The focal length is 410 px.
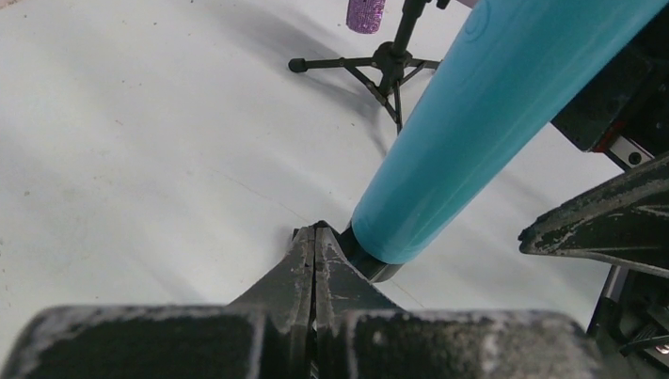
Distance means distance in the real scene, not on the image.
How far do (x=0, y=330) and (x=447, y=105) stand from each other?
0.352 meters

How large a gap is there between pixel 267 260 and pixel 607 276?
0.320 meters

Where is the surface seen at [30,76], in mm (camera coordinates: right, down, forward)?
(-323, -120, 414)

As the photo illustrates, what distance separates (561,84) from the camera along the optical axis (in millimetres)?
97

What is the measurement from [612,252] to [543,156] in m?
0.347

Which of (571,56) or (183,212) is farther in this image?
(183,212)

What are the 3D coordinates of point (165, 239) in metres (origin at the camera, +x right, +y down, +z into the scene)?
(-0.146, 0.043, 0.343)

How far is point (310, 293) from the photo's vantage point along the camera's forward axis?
0.087 metres

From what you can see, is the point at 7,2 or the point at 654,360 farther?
the point at 7,2

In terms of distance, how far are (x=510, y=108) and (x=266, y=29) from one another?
1.518ft

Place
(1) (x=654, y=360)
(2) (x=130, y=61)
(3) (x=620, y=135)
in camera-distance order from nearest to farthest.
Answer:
(3) (x=620, y=135) < (1) (x=654, y=360) < (2) (x=130, y=61)

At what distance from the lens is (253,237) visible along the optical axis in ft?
1.171

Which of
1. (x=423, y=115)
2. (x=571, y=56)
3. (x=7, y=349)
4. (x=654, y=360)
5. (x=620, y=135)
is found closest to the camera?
(x=571, y=56)

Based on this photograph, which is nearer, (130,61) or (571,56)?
(571,56)

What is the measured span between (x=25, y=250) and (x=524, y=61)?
381 millimetres

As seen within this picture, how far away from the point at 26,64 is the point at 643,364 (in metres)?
0.661

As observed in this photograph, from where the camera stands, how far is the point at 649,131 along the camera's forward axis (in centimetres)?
19.5

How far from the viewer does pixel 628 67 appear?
18.8 centimetres

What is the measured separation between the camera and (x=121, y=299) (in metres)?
0.312

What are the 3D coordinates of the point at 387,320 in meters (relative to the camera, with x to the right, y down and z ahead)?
(0.004, 0.011, 0.034)

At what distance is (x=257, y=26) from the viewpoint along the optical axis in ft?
1.666

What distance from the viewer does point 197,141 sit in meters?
0.401

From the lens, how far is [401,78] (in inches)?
16.66
